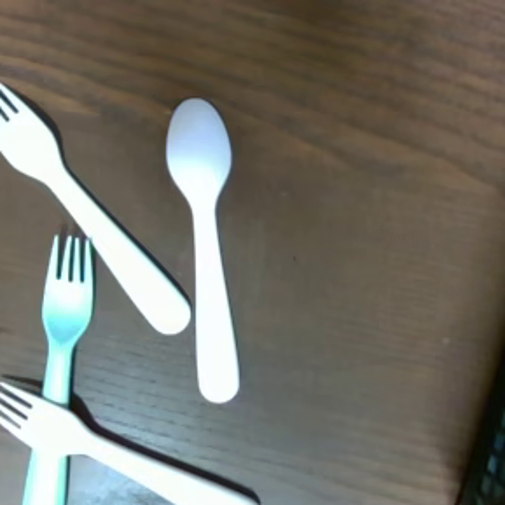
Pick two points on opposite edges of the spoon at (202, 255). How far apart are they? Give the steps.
Physical span ~ 16.0 cm
Opposite edges: (197, 98), (207, 398)
Span in pixels = sqrt((207 - 197)**2 + (398 - 98)**2) = 300 px
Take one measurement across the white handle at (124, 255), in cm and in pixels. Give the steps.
Physical span ~ 10.3 cm
Opposite edges: (60, 175), (182, 328)
Span in pixels = sqrt((182 - 60)**2 + (328 - 175)**2) = 196 px
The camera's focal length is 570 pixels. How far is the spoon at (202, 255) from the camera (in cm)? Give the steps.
Depth = focal length * physical span / span in pixels = 570 * 16.0 / 300 = 30.4 cm
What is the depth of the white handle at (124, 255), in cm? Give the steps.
Depth = focal length * physical span / span in pixels = 570 * 10.3 / 196 = 30.0 cm
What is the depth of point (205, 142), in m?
0.296
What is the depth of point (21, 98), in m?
0.297
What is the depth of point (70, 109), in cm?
29.8
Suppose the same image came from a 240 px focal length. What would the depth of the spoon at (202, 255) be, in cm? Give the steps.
Depth = focal length * physical span / span in pixels = 240 * 16.0 / 300 = 12.8 cm
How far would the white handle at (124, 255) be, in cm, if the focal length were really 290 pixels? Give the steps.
Depth = focal length * physical span / span in pixels = 290 * 10.3 / 196 = 15.2 cm
